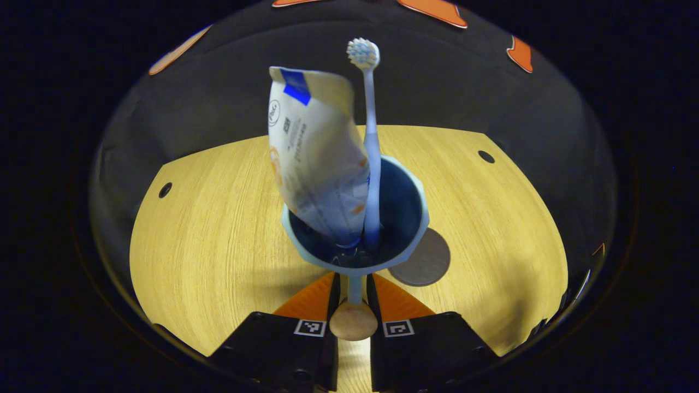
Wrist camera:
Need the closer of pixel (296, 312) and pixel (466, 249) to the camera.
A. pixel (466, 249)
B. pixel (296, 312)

B

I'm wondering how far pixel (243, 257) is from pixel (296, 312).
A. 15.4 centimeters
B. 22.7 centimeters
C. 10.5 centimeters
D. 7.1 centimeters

A

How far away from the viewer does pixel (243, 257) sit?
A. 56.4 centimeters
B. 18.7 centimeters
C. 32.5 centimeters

B

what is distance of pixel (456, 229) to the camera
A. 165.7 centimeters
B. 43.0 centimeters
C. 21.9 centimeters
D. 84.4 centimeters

C

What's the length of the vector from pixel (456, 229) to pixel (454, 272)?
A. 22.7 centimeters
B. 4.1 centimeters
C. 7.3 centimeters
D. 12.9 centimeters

C

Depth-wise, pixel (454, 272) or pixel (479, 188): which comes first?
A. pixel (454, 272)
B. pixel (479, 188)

A

